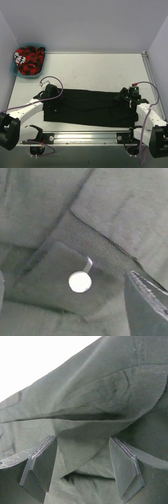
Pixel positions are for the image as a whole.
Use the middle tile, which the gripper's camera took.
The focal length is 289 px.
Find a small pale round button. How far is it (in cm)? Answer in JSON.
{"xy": [80, 282], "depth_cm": 17.4}
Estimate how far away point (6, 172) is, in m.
0.14
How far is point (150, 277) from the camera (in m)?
0.20
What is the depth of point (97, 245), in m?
0.17
